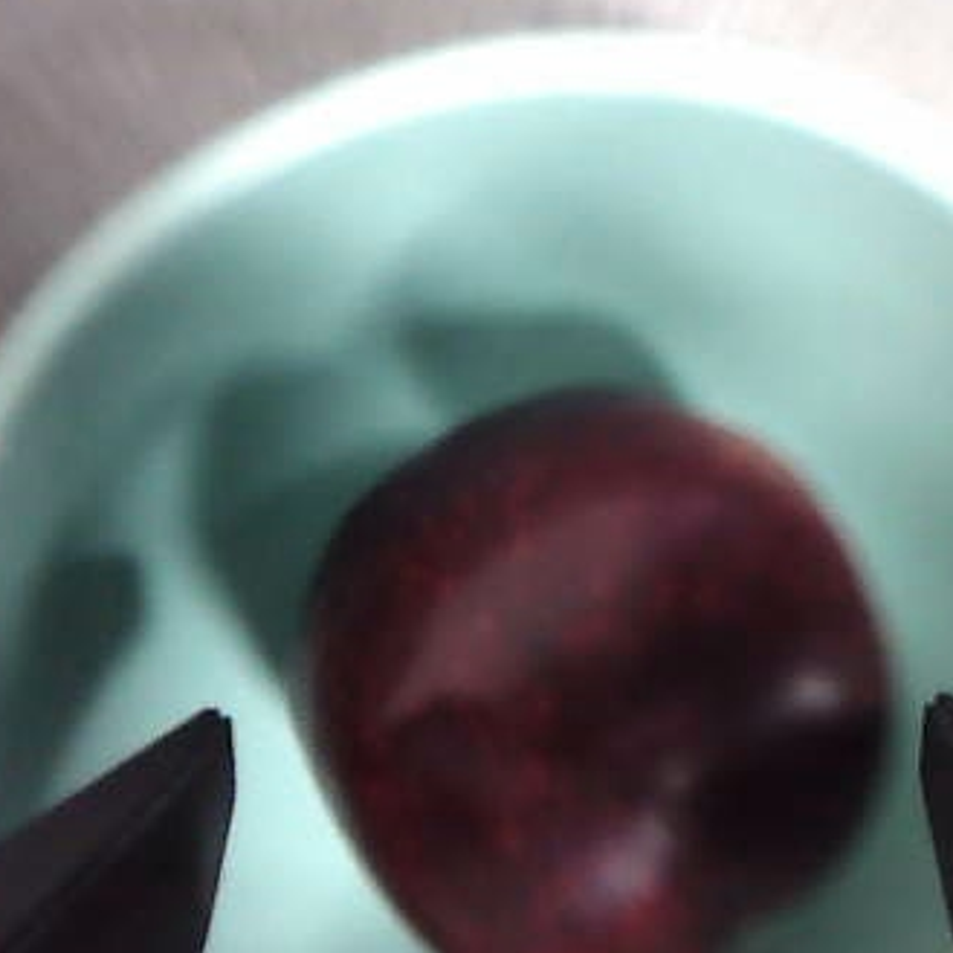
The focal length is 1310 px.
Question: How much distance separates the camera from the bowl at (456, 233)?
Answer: 0.144m.

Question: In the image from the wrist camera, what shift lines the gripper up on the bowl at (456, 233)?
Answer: 0.015m to the left / 0.040m up.

